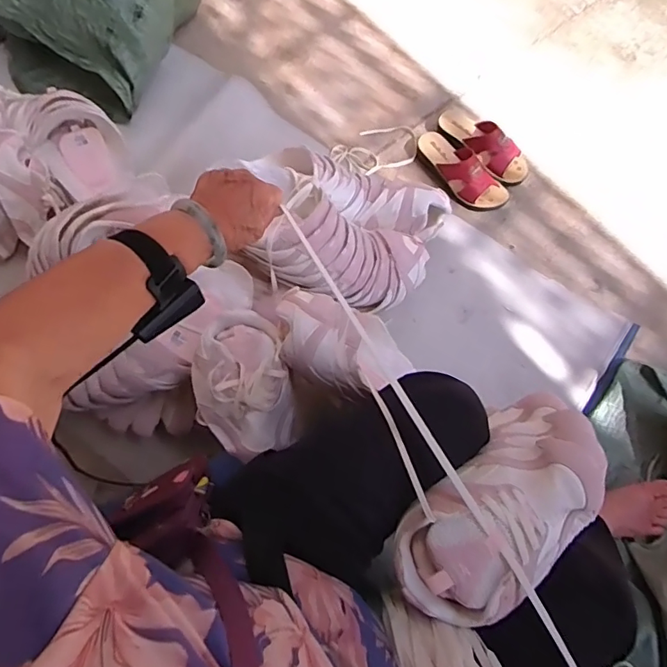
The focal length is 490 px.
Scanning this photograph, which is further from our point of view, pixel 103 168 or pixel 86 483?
pixel 103 168

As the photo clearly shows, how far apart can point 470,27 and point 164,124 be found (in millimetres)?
829

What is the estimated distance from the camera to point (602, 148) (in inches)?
54.57

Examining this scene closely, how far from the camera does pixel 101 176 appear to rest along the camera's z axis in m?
1.03

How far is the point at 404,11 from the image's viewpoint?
1.32 m

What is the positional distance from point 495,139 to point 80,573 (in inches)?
42.07

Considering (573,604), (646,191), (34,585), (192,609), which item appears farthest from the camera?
(646,191)

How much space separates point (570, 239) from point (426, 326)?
366 mm

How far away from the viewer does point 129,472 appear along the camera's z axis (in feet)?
2.96

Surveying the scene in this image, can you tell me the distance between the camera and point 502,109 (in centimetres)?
126.9

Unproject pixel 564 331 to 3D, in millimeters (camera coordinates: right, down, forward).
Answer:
(462, -3, 986)

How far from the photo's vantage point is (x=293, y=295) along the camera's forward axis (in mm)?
675

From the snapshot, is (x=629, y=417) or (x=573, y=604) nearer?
(x=573, y=604)

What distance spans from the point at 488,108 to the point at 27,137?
101.4 cm

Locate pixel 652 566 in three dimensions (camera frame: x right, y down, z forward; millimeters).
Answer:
(491, 358, 758)

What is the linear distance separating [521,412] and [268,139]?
819 mm

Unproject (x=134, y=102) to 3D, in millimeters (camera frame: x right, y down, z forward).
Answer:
(-442, -515, 1097)

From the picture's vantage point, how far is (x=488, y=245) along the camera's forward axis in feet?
3.35

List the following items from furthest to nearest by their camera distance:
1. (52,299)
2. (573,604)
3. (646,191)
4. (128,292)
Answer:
1. (646,191)
2. (573,604)
3. (128,292)
4. (52,299)

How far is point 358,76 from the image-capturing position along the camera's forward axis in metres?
1.18

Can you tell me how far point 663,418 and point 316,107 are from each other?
0.97m

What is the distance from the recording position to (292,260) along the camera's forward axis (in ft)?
2.54

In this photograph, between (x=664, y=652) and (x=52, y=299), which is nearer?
(x=52, y=299)
